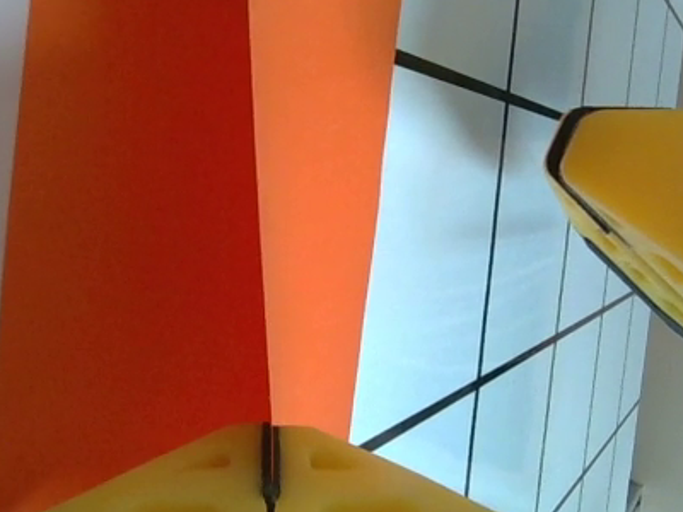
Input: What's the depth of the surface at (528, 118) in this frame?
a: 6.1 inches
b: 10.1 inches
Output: b
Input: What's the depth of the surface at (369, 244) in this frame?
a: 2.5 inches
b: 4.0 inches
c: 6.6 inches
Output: c
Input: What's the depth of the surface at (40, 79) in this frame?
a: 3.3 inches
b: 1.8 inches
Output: a
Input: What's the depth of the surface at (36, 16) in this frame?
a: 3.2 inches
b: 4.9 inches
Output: a
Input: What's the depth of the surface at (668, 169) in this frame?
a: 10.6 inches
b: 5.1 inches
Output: b
